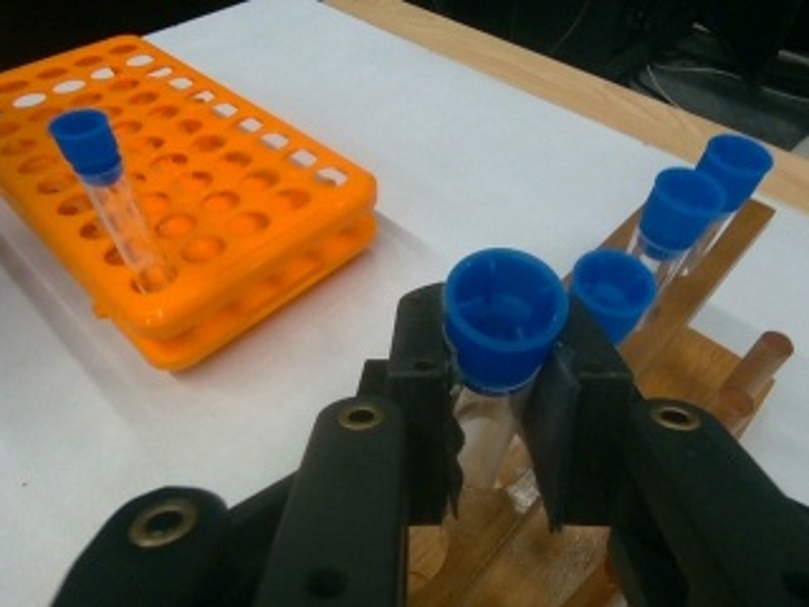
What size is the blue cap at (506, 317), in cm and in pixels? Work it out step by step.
Physical span ≈ 2.2 cm
Edge pixels: (506, 249), (506, 390)
Apparent span = 390 - 249 = 141 px
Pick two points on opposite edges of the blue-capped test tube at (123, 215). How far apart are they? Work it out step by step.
Physical span ≈ 6.9 cm
Edge pixels: (72, 112), (160, 288)
Apparent span = √((160 - 72)² + (288 - 112)²) = 197 px
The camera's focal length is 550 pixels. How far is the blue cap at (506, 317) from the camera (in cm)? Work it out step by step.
Distance from the camera = focal length × physical span / apparent span = 550 × 2.2 / 141 = 8.6 cm
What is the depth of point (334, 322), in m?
0.262
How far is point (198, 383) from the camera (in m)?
0.239
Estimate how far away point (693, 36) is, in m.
1.908
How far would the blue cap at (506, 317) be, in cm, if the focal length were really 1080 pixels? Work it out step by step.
Distance from the camera = focal length × physical span / apparent span = 1080 × 2.2 / 141 = 16.9 cm
